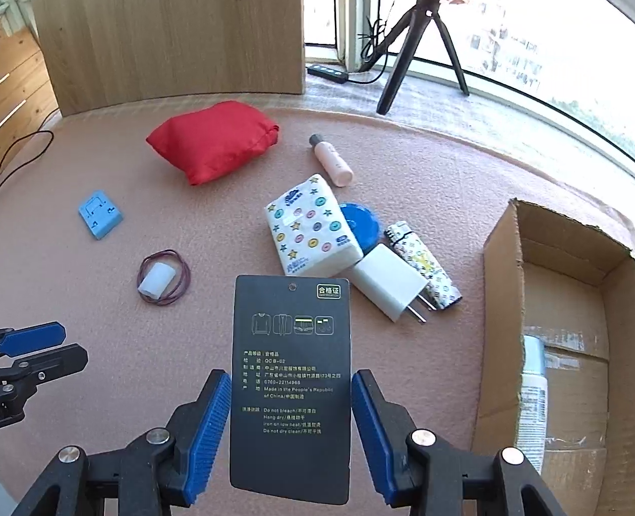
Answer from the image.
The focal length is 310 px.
[request] Please report the distance between the lens and the point at (259, 116). Answer in a sentence.
[reply] From the viewpoint of this photo, the point at (259, 116) is 30.9 centimeters away.
[request] Of the point at (56, 111) and the point at (354, 483), which is a longer way from the camera? Answer in a sentence.
[reply] Between the point at (56, 111) and the point at (354, 483), the object deeper in the scene is the point at (56, 111).
[request] Please determine how far apart the point at (56, 111) and the point at (272, 408) are. Answer in a sentence.
[reply] distance from the point at (56, 111) to the point at (272, 408) is roughly 82.6 centimeters
[request] Compare the depth of the point at (272, 408) and the point at (281, 215); which is closer to the camera? Answer in a sentence.
[reply] In this photo, of the point at (272, 408) and the point at (281, 215), the one closer to the camera is the point at (272, 408).
[request] I want to know how far the point at (354, 483) is from the point at (242, 174). Answer in a sentence.
[reply] Going straight from the point at (354, 483) to the point at (242, 174) covers 28.5 centimeters.
[request] Range to the point at (242, 174)? Answer in a sentence.
[reply] The z-distance from the camera to the point at (242, 174) is 30.1 centimeters.
[request] Depth estimate for the point at (544, 288), please. Answer in a sentence.
[reply] The camera's distance to the point at (544, 288) comes out to 22.5 centimeters.
